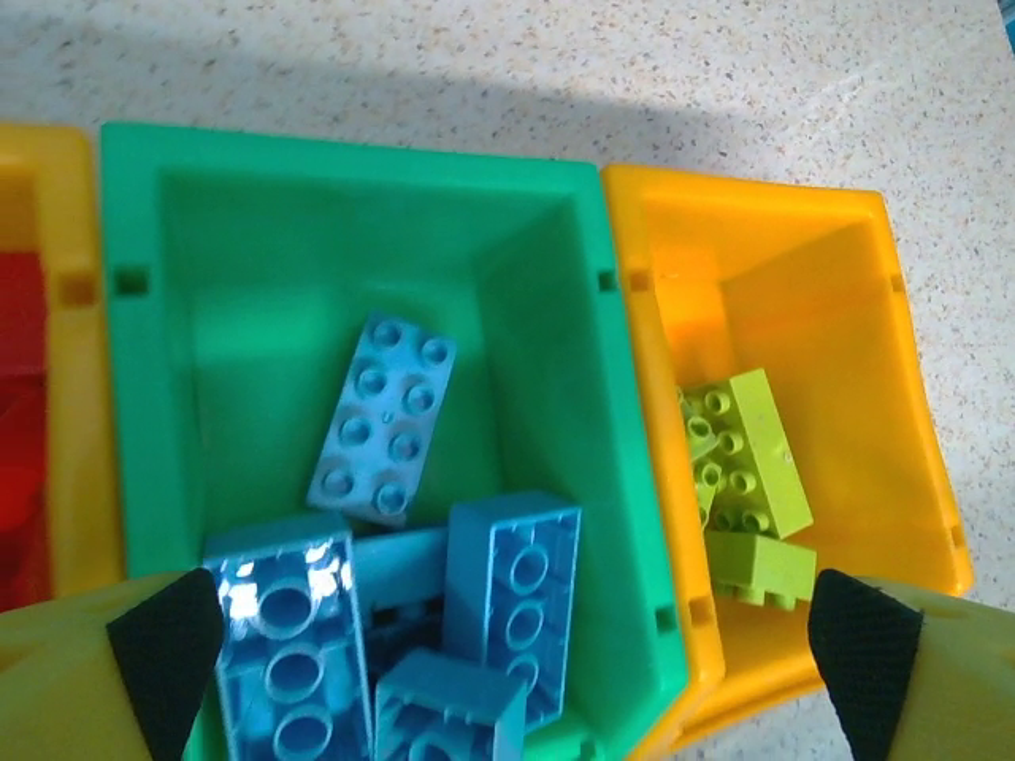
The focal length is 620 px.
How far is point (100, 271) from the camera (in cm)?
12.1
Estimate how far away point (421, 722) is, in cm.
14.6
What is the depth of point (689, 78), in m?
0.30
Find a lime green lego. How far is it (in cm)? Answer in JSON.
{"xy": [758, 569], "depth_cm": 22.3}
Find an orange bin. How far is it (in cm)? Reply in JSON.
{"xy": [749, 276], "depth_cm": 26.6}
